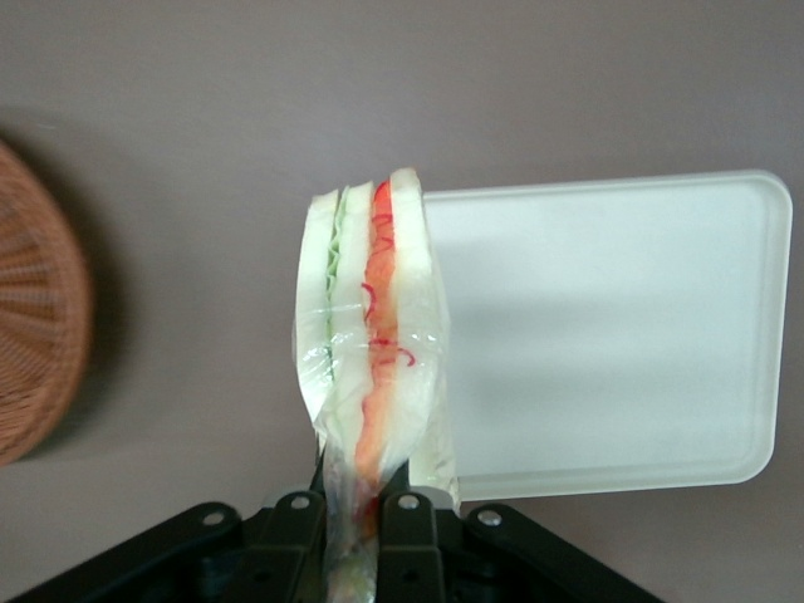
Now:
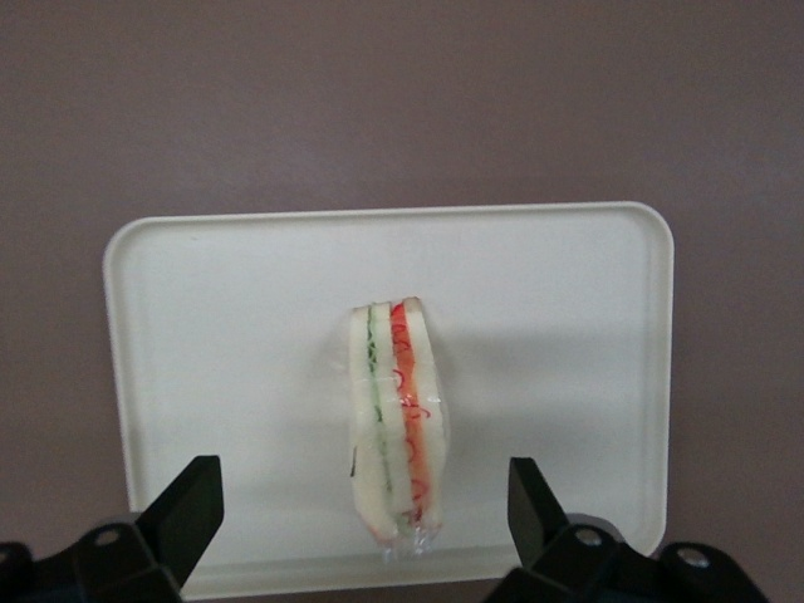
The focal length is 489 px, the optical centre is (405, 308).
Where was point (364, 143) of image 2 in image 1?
[531, 132]
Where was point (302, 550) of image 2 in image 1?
[471, 465]
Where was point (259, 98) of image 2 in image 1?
[445, 97]
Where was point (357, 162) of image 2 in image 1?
[524, 149]
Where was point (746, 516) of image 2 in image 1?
out of view
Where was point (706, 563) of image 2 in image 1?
on the gripper
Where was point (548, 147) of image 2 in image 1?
[686, 130]
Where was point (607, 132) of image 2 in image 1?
[739, 115]
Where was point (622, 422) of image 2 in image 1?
[739, 362]
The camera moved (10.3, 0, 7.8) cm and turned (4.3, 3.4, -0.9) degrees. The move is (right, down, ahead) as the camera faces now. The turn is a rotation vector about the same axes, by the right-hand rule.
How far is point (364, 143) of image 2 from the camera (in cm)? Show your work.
Same point in image 1: (531, 132)
Lens distortion: small
Without the rotation = (531, 132) rotated by (-4.3, -3.4, 0.9) degrees = (500, 176)
Parallax in x = 500 − 364 = 136 px
Pixels from centre = 500 − 405 = 95 px
Depth = (focal length × move right − pixels from centre × move ahead) / parallax = (489 × 10.3 − 95 × 7.8) / 136 = (5036.7 − 741) / 136 = 4295.7 / 136 = 31.6 cm
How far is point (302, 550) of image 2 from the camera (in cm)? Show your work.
Same point in image 1: (471, 465)
Lens distortion: small
Without the rotation = (471, 465) rotated by (-4.3, -3.4, 0.9) degrees = (440, 506)
Parallax in x = 440 − 302 = 138 px
Pixels from centre = 440 − 405 = 35 px
Depth = (focal length × move right − pixels from centre × move ahead) / parallax = (489 × 10.3 − 35 × 7.8) / 138 = (5036.7 − 273) / 138 = 4763.7 / 138 = 34.5 cm
